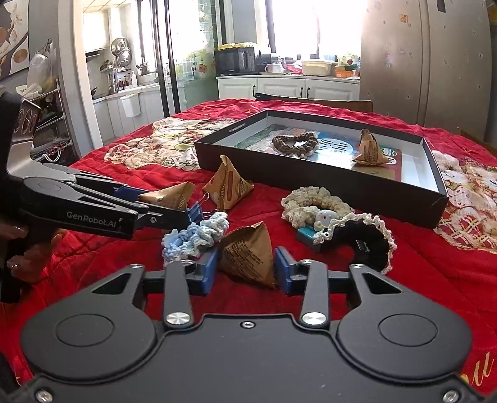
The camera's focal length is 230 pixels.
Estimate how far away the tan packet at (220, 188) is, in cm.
24.2
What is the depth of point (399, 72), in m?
0.984
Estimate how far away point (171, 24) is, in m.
1.498
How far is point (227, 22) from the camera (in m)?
1.972
